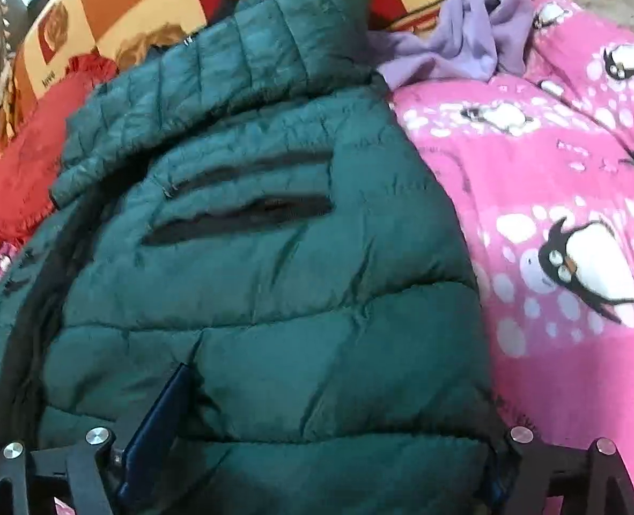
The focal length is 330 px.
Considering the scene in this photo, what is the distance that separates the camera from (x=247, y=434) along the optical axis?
0.299 feet

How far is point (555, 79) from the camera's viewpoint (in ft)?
0.725

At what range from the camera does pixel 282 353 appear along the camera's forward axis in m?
0.104

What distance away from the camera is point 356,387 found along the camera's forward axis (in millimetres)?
89

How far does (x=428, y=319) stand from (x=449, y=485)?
0.163 feet

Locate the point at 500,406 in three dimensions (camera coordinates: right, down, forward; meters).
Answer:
(0.064, 0.050, 0.093)

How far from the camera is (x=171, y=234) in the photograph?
0.169 m

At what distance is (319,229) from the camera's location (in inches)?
5.30

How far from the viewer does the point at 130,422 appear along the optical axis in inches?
2.76

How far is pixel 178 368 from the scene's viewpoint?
101 millimetres

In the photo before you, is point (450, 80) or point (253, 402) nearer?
point (253, 402)

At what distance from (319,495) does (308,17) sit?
0.362 meters

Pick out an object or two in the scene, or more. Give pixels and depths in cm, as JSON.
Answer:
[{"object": "jacket", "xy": [278, 295], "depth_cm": 11.9}, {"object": "lilac garment", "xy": [466, 32], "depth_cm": 30.1}]

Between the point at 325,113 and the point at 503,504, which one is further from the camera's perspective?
the point at 325,113

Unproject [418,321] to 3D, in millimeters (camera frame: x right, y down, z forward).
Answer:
(31, 19, 97)

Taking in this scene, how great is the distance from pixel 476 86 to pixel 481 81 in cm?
2.0

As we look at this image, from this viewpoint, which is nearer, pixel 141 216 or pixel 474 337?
pixel 474 337

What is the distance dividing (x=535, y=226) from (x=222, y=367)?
0.143m
